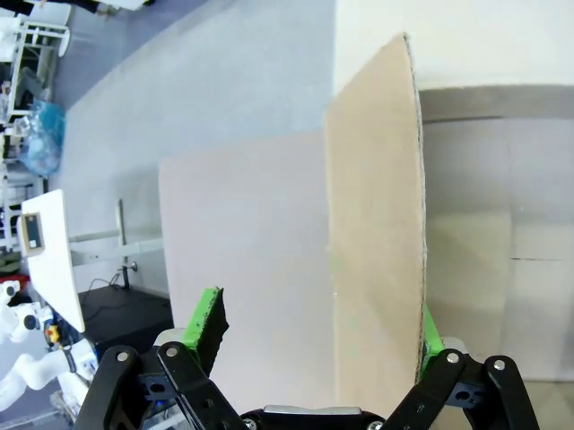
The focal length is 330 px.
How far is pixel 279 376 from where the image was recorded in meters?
0.406

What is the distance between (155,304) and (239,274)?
1.549 metres

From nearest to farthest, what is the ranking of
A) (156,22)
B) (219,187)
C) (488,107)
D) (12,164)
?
(488,107), (219,187), (156,22), (12,164)

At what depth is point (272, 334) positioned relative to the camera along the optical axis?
40.4 centimetres

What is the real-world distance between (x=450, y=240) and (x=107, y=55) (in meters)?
3.088

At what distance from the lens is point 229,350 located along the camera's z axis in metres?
0.459

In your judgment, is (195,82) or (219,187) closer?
(219,187)

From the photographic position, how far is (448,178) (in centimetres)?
26.3

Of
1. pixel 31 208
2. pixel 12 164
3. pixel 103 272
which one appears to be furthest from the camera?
pixel 12 164

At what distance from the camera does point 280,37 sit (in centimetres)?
133.7

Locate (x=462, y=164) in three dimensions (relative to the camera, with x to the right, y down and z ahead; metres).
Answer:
(0.153, -0.048, 0.254)

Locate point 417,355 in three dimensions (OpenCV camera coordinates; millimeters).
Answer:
(48, 50, 106)

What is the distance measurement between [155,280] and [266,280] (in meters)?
1.819

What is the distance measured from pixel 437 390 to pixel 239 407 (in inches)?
18.87

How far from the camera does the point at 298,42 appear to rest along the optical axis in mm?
1293

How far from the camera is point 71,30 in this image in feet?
9.886

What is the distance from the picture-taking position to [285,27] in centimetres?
131.5

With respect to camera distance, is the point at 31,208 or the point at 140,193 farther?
the point at 140,193

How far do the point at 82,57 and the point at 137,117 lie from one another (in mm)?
1717

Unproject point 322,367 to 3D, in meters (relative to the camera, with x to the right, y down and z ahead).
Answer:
(0.042, 0.179, 0.364)

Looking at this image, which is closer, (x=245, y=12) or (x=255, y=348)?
(x=255, y=348)

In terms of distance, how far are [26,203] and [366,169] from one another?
2028 millimetres

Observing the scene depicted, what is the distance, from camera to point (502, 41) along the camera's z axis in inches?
5.67
